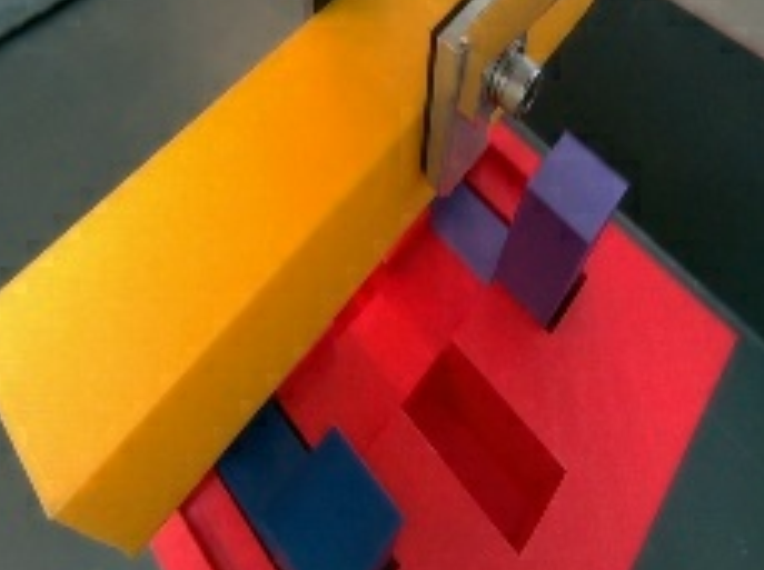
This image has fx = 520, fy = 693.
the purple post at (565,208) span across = 0.031 m
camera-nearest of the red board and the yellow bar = the yellow bar
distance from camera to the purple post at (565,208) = 0.201 m
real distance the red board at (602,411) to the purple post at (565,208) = 0.073 m
